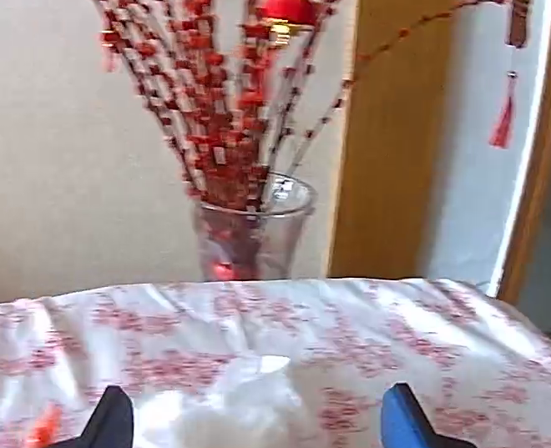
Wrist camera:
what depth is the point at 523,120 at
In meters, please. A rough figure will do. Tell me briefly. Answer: The estimated depth of the point at 523,120 from the camera is 0.83 m.
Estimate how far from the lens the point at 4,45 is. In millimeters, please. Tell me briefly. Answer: The point at 4,45 is at a depth of 658 mm.
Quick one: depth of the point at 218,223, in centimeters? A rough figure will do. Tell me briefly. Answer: The point at 218,223 appears at a camera distance of 50 cm.
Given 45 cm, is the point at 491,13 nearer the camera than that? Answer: No
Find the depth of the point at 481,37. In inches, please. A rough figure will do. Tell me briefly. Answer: The point at 481,37 sits 30 in from the camera.
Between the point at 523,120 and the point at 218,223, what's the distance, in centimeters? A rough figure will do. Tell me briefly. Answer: A string stretched from the point at 523,120 to the point at 218,223 would measure 62 cm.
